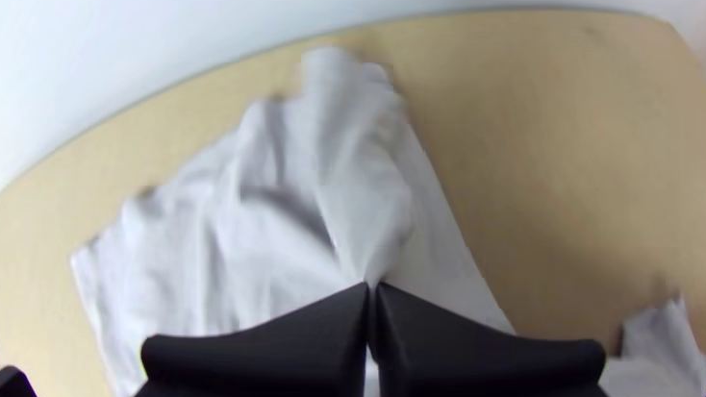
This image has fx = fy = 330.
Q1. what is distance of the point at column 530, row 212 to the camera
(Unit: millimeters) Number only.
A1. 239

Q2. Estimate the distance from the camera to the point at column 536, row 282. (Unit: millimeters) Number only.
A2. 221

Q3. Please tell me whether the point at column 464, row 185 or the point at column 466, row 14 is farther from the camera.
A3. point at column 466, row 14

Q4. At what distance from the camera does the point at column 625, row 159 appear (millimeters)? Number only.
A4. 251

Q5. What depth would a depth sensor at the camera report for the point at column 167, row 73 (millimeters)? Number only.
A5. 303

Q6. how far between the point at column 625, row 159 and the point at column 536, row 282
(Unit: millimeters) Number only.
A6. 174

